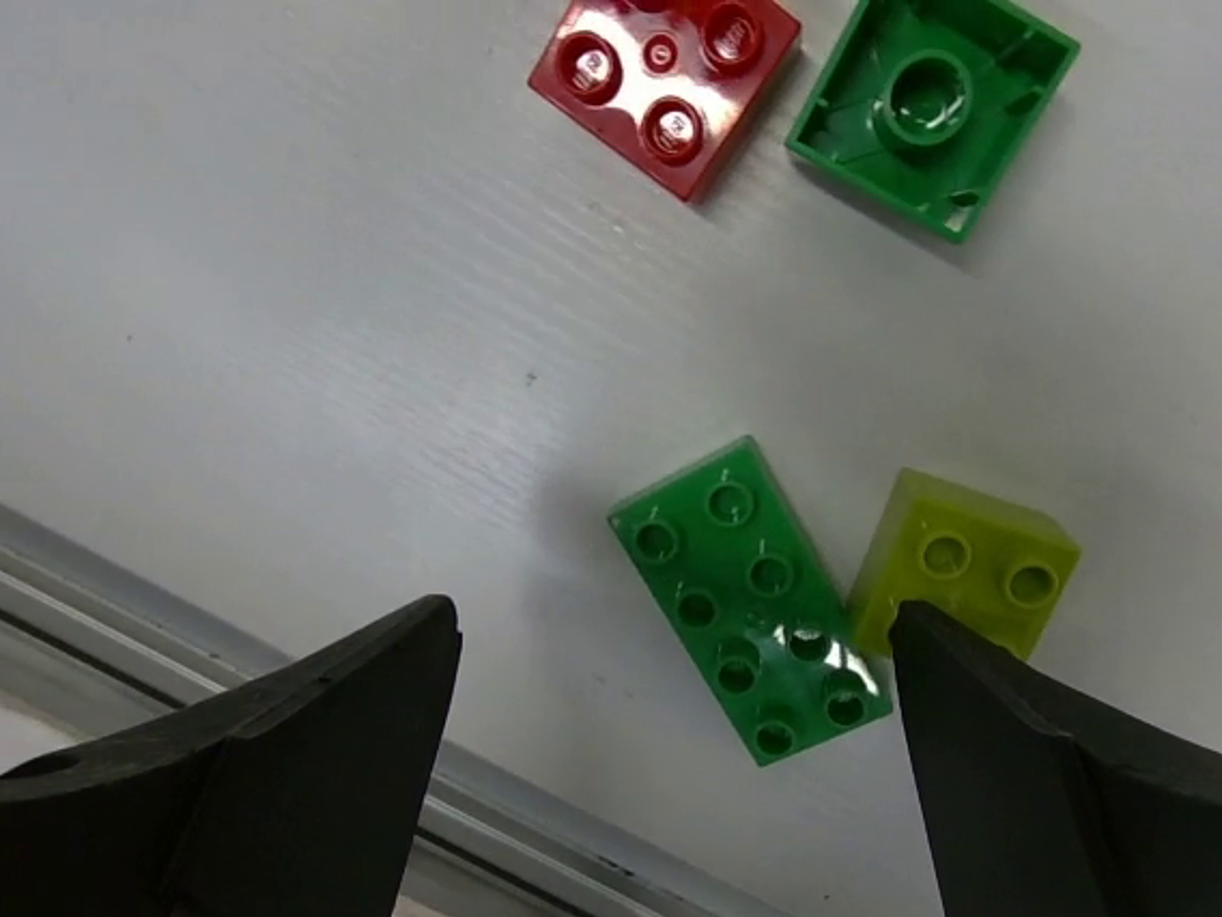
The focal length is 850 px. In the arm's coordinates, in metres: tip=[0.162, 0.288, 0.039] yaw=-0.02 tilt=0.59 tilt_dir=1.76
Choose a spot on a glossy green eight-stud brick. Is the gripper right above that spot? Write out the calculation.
Glossy green eight-stud brick: pixel (751, 599)
Spot straight below the gripper: (689, 579)
Error right in the image ≈ 0.013 m
Error up in the image ≈ -0.004 m
Image right, in the arm's axes = (cos(yaw), sin(yaw)) = (cos(-0.02), sin(-0.02)) = (1.000, -0.020)
Image up, in the arm's axes = (-sin(yaw), cos(yaw)) = (0.020, 1.000)
Move = error right · image right + error up · image up = 0.013 · (1.000, -0.020) + (-0.004) · (0.020, 1.000) = (0.013, -0.004) m
New position = tip + move = (0.162, 0.288) + (0.013, -0.004) = (0.175, 0.284) m
Distance to move = √(0.013² + (-0.004)²) = 0.014 m
Lined up (within 0.02 m)? 0.014 < 0.02, so yes
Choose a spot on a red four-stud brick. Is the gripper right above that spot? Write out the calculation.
Red four-stud brick: pixel (665, 87)
Spot straight below the gripper: (689, 579)
Error right in the image ≈ -0.002 m
Error up in the image ≈ 0.087 m
Image right, in the arm's axes = (cos(yaw), sin(yaw)) = (cos(-0.02), sin(-0.02)) = (1.000, -0.020)
Image up, in the arm's axes = (-sin(yaw), cos(yaw)) = (0.020, 1.000)
Move = error right · image right + error up · image up = -0.002 · (1.000, -0.020) + 0.087 · (0.020, 1.000) = (0.000, 0.087) m
New position = tip + move = (0.162, 0.288) + (0.000, 0.087) = (0.162, 0.375) m
Distance to move = √(0.000² + 0.087²) = 0.087 m
Lined up (within 0.02 m)? 0.087 ≥ 0.02, so no
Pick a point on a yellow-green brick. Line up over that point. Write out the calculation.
Yellow-green brick: pixel (962, 586)
Spot straight below the gripper: (689, 579)
Error right in the image ≈ 0.051 m
Error up in the image ≈ 0.005 m
Image right, in the arm's axes = (cos(yaw), sin(yaw)) = (cos(-0.02), sin(-0.02)) = (1.000, -0.020)
Image up, in the arm's axes = (-sin(yaw), cos(yaw)) = (0.020, 1.000)
Move = error right · image right + error up · image up = 0.051 · (1.000, -0.020) + 0.005 · (0.020, 1.000) = (0.051, 0.004) m
New position = tip + move = (0.162, 0.288) + (0.051, 0.004) = (0.213, 0.292) m
Distance to move = √(0.051² + 0.004²) = 0.051 m
Lined up already (within 0.02 m)? 0.051 ≥ 0.02, so no
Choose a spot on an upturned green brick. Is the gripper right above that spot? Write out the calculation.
Upturned green brick: pixel (932, 108)
Spot straight below the gripper: (689, 579)
Error right in the image ≈ 0.040 m
Error up in the image ≈ 0.084 m
Image right, in the arm's axes = (cos(yaw), sin(yaw)) = (cos(-0.02), sin(-0.02)) = (1.000, -0.020)
Image up, in the arm's axes = (-sin(yaw), cos(yaw)) = (0.020, 1.000)
Move = error right · image right + error up · image up = 0.040 · (1.000, -0.020) + 0.084 · (0.020, 1.000) = (0.042, 0.083) m
New position = tip + move = (0.162, 0.288) + (0.042, 0.083) = (0.204, 0.371) m
Distance to move = √(0.042² + 0.083²) = 0.093 m
Lined up (within 0.02 m)? 0.093 ≥ 0.02, so no
